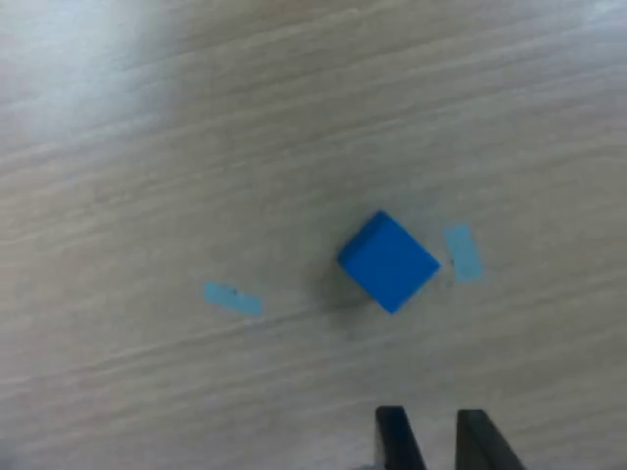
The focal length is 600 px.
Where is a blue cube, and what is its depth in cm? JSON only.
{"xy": [388, 263], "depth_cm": 21.0}
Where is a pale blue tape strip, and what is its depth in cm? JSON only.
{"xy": [458, 235], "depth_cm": 23.3}
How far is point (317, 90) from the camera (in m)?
0.22
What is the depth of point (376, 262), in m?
0.21
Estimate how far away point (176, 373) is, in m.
0.24
